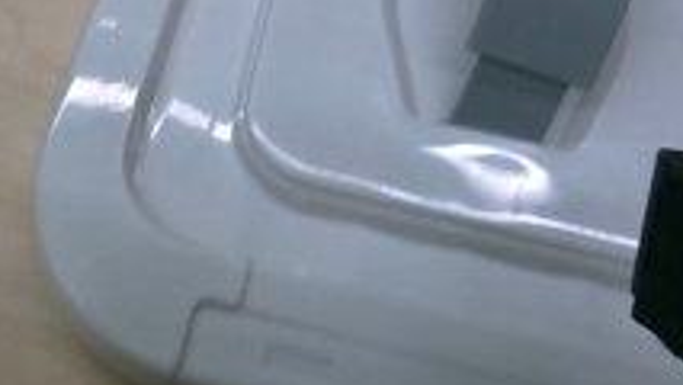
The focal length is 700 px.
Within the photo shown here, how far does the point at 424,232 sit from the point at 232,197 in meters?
0.04

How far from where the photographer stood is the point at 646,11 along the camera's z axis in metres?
0.17

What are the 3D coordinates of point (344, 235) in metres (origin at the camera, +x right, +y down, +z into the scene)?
(0.000, 0.008, 0.133)

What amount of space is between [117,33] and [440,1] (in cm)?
7.1

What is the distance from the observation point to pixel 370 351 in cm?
12.3

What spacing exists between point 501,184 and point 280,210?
0.04 metres

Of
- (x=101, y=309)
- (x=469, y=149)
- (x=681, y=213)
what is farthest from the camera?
(x=469, y=149)

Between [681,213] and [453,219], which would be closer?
[681,213]

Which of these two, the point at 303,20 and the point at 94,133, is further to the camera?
the point at 303,20

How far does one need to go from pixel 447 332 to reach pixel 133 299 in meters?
0.06

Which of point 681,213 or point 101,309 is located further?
point 101,309

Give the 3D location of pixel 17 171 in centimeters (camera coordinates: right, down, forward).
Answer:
(-6.7, -0.4, 13.6)

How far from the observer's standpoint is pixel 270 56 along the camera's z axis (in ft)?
0.47

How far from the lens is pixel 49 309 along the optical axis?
0.13m

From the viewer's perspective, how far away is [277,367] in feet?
0.39

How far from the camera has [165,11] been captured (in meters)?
0.14

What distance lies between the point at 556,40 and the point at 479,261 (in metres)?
0.04

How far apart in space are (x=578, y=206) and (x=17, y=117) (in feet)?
0.37

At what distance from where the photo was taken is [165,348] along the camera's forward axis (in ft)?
0.38

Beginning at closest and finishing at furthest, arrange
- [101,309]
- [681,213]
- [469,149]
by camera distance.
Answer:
1. [681,213]
2. [101,309]
3. [469,149]

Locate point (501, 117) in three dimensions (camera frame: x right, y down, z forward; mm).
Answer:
(31, -15, 141)

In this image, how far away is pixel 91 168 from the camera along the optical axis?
12.5cm

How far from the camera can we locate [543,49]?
0.13 metres
